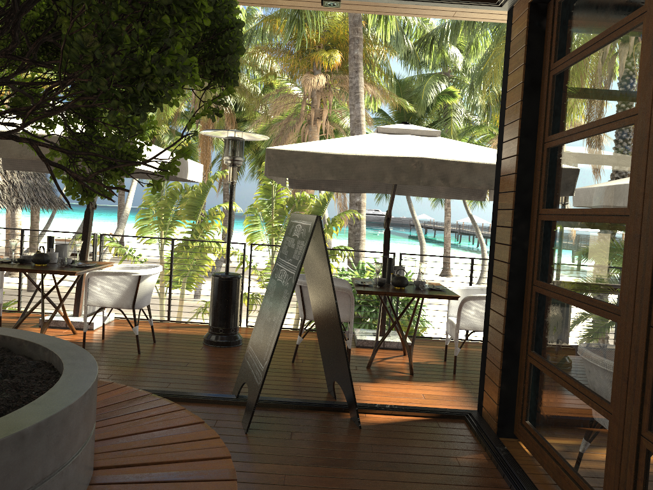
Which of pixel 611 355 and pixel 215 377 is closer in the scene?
pixel 611 355

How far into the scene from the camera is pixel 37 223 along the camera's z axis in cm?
1990

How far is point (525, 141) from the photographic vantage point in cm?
367

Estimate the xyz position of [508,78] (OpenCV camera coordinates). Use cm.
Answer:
(127, -109, 394)

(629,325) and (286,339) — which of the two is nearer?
(629,325)

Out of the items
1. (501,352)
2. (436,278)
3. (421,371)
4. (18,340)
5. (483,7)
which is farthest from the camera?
(436,278)

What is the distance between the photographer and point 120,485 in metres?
1.77

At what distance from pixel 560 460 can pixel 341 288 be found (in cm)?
247

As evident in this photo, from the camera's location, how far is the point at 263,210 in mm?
12699

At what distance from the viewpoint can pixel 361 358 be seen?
5552 millimetres

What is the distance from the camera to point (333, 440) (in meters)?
3.52

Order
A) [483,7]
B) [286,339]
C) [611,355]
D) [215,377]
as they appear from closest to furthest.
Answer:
[611,355]
[483,7]
[215,377]
[286,339]

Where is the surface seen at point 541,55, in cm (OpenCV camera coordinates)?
(139, -115, 364)

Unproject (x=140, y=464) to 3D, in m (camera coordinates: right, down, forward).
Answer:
(-0.63, 0.78, 1.92)

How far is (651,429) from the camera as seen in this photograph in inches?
89.4

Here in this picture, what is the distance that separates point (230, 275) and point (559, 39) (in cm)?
364

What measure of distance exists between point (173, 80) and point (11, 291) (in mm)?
21497

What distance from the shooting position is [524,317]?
368cm

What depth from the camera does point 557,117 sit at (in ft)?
11.2

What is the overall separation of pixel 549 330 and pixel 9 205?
1662 cm

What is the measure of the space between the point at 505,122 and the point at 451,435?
2163mm

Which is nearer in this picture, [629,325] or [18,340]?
[18,340]

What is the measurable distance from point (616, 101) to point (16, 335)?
113 inches
